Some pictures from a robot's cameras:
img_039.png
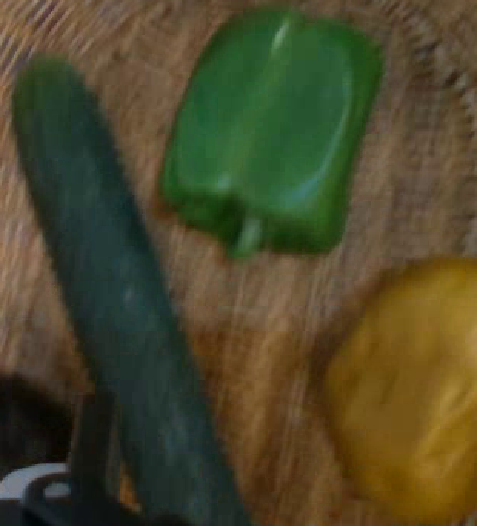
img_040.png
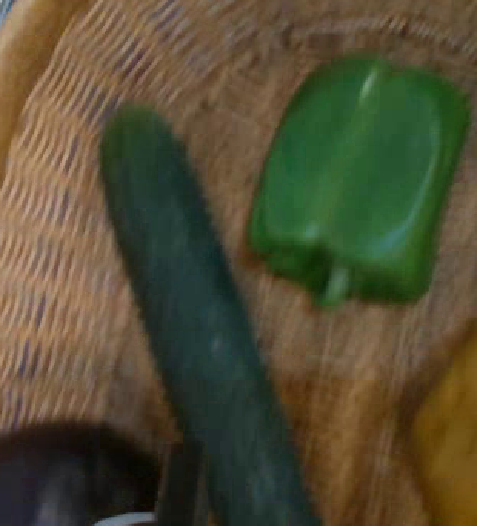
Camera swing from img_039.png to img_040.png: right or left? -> left
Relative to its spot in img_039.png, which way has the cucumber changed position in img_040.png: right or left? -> right
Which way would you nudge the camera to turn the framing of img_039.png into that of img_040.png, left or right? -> left
